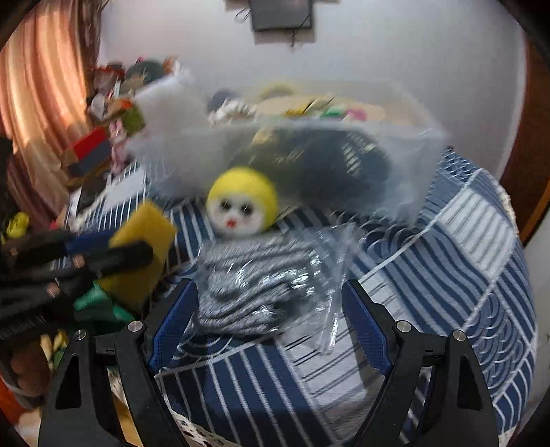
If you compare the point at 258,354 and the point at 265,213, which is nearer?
the point at 258,354

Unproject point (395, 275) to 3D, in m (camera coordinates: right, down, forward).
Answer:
(0.077, 0.032, 0.118)

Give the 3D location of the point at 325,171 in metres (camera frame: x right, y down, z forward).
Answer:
(0.032, -0.033, 0.130)

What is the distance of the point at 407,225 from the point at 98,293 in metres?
0.216

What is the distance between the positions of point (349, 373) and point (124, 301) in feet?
0.453

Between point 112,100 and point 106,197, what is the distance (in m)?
1.496

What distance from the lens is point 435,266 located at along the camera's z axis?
0.114 m

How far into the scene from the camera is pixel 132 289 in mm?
110

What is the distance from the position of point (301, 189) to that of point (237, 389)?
13.2 cm

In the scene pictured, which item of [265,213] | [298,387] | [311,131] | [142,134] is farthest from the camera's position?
[142,134]

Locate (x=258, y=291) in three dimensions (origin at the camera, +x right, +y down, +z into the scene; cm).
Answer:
(-0.8, 3.4, 10.3)

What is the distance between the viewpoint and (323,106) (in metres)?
0.126

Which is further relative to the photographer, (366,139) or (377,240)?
(377,240)

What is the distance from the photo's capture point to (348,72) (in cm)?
112.6

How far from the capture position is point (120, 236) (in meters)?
0.107

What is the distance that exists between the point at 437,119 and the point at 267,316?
6.054ft

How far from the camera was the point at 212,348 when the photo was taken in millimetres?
103

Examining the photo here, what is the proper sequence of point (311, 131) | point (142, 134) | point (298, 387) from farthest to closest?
point (142, 134) → point (311, 131) → point (298, 387)

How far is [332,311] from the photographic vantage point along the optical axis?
0.361ft

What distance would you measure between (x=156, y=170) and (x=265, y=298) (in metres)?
0.157

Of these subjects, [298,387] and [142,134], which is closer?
[298,387]

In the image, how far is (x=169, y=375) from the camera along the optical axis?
91 millimetres

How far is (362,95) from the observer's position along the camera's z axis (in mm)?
206
